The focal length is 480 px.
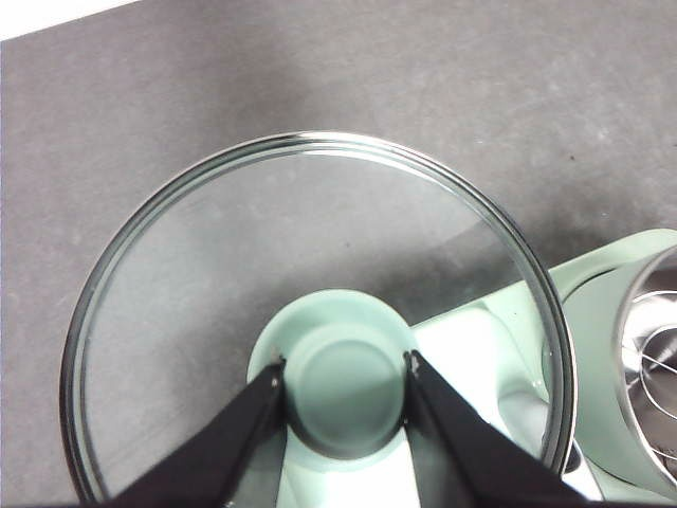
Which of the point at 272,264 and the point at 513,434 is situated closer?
the point at 513,434

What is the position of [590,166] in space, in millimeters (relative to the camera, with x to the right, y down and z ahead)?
(224, -81, 443)

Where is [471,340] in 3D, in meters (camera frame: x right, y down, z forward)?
(0.081, 0.056, 0.312)

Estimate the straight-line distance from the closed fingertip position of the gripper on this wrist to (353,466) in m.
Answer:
0.024

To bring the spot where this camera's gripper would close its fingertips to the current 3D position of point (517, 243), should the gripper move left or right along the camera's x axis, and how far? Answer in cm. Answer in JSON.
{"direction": "right", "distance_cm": 5.5}

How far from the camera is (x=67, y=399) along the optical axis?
5.42 inches

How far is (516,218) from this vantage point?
0.427m

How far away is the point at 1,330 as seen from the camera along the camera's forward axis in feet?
1.236

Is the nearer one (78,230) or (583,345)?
(583,345)

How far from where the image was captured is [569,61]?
18.40 inches

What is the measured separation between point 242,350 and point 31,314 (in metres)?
0.168

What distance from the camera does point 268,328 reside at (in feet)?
0.397

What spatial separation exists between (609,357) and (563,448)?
0.451ft

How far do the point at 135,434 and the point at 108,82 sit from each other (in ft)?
0.991

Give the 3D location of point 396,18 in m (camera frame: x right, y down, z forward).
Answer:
(0.048, -0.229, 0.467)

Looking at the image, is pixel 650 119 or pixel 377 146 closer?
pixel 377 146

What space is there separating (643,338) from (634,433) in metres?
0.073

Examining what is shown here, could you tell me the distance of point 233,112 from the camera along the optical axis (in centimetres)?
43.3

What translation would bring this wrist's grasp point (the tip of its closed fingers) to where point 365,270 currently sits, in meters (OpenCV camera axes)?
(0.015, -0.016, 0.285)

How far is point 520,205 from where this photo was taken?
16.93 inches

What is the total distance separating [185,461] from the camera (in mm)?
77

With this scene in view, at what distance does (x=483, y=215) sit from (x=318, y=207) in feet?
0.880

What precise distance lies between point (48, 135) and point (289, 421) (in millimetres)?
417

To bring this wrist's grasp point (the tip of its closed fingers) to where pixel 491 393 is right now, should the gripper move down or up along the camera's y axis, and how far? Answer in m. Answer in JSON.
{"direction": "down", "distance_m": 0.058}

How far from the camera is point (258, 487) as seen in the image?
93mm

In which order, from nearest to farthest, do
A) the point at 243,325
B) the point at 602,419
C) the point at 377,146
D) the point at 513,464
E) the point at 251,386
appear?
the point at 513,464 < the point at 251,386 < the point at 377,146 < the point at 602,419 < the point at 243,325

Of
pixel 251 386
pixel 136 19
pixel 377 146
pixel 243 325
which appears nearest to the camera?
pixel 251 386
